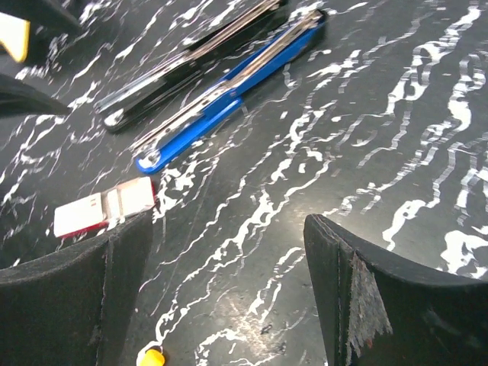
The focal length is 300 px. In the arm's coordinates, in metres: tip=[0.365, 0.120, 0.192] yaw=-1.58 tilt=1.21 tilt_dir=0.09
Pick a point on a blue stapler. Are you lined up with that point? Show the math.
Blue stapler: pixel (221, 98)
Where the gripper would land if it went straight down: (277, 253)
Gap right in the picture ≈ -0.053 m
Gap up in the picture ≈ 0.175 m
Picture right, in the arm's axes = (cos(yaw), sin(yaw)) = (cos(-1.58), sin(-1.58)) = (-0.009, -1.000)
Picture up, in the arm's axes = (-sin(yaw), cos(yaw)) = (1.000, -0.009)
Move = gap right * picture right + gap up * picture up = -0.053 * (-0.009, -1.000) + 0.175 * (1.000, -0.009) = (0.175, 0.051) m
New position = tip + move = (0.365, 0.120) + (0.175, 0.051) = (0.540, 0.171) m
Length of the move = sqrt(0.175^2 + 0.051^2) = 0.182 m
Lined up (within 0.02 m)? 0.182 >= 0.02, so no
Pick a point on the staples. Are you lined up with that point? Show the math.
Staples: pixel (107, 207)
Where the gripper would land if it went straight down: (277, 253)
Gap right in the picture ≈ -0.209 m
Gap up in the picture ≈ 0.062 m
Picture right, in the arm's axes = (cos(yaw), sin(yaw)) = (cos(-1.58), sin(-1.58)) = (-0.009, -1.000)
Picture up, in the arm's axes = (-sin(yaw), cos(yaw)) = (1.000, -0.009)
Move = gap right * picture right + gap up * picture up = -0.209 * (-0.009, -1.000) + 0.062 * (1.000, -0.009) = (0.064, 0.208) m
New position = tip + move = (0.365, 0.120) + (0.064, 0.208) = (0.429, 0.328) m
Length of the move = sqrt(0.064^2 + 0.208^2) = 0.218 m
Lined up (within 0.02 m)? 0.218 >= 0.02, so no
